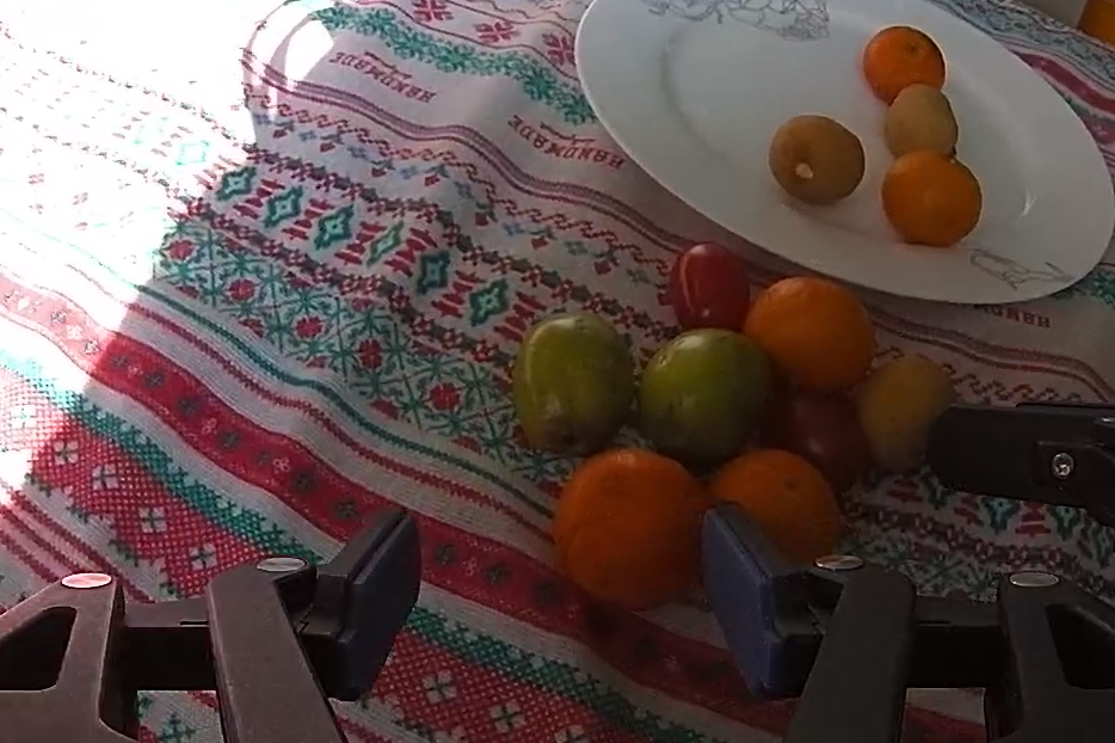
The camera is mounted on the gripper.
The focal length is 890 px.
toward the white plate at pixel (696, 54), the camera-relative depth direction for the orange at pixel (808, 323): farther
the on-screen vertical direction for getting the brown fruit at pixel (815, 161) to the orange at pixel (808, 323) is down
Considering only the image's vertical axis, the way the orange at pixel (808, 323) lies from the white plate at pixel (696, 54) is down.
